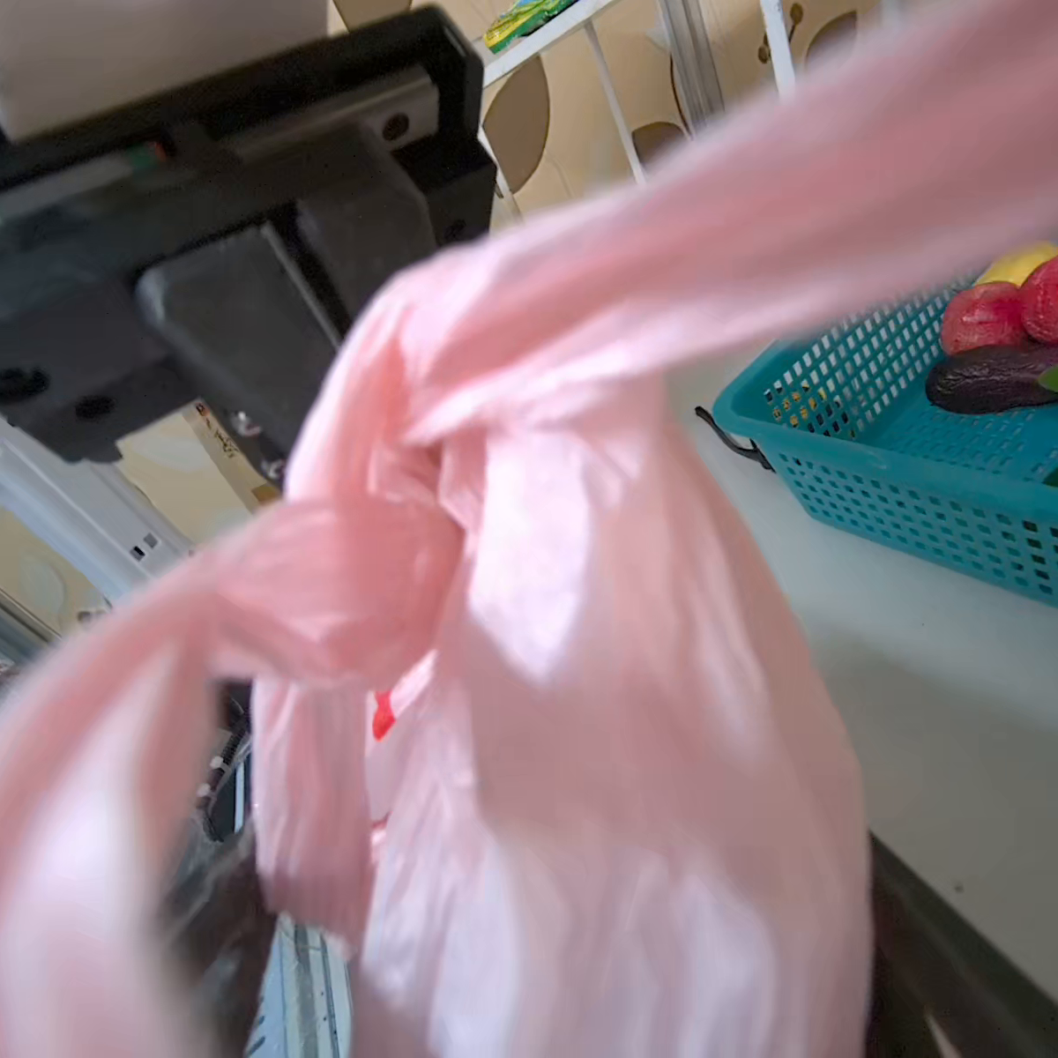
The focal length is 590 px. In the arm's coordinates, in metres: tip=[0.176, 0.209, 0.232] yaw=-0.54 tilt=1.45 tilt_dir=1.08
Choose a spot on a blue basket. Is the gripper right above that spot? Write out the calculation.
Blue basket: pixel (924, 479)
Going straight down, the gripper lands: below the picture
Error right in the picture: about 0.142 m
Error up in the picture: about 0.187 m
Picture right, in the arm's axes = (cos(yaw), sin(yaw)) = (cos(-0.54), sin(-0.54)) = (0.858, -0.514)
Picture up, in the arm's axes = (-sin(yaw), cos(yaw)) = (0.514, 0.858)
Move = error right * picture right + error up * picture up = 0.142 * (0.858, -0.514) + 0.187 * (0.514, 0.858) = (0.218, 0.087) m
Goal = tip + move = (0.176, 0.209) + (0.218, 0.087) = (0.394, 0.296) m
Length of the move = sqrt(0.218^2 + 0.087^2) = 0.235 m
Lined up (within 0.02 m)? 0.235 >= 0.02, so no
